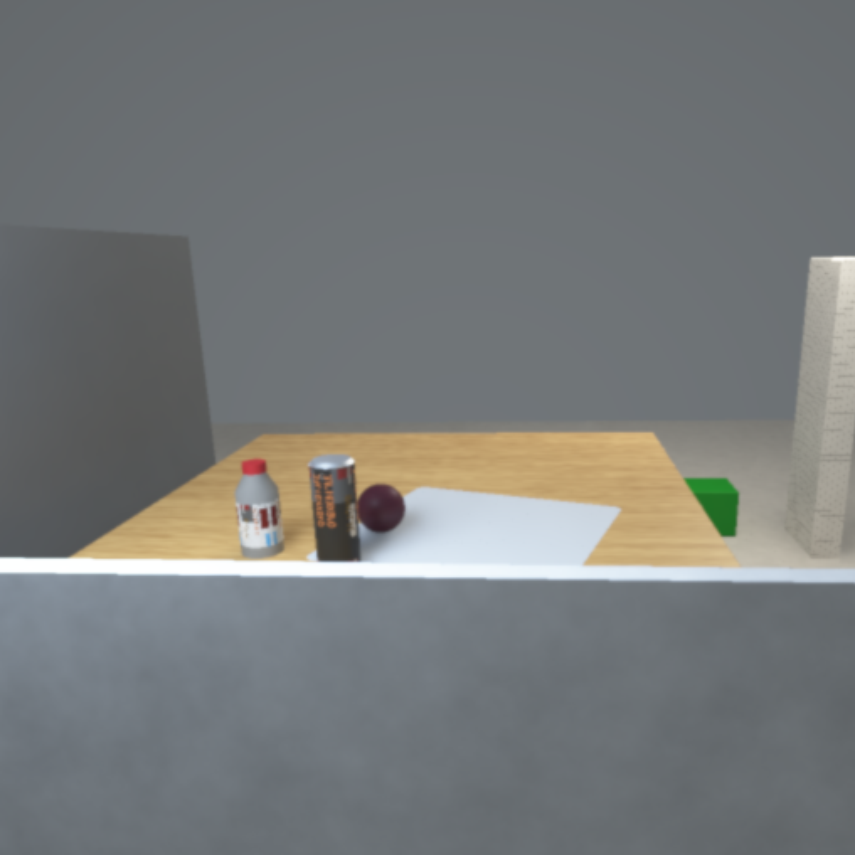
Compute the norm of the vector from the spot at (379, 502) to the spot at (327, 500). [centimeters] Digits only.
12.8
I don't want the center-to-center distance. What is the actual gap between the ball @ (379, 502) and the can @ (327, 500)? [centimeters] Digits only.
6.2
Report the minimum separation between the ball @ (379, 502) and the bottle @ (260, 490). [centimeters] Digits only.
10.0
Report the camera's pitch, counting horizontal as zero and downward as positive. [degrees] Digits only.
12
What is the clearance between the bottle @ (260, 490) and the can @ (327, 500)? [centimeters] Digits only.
6.7
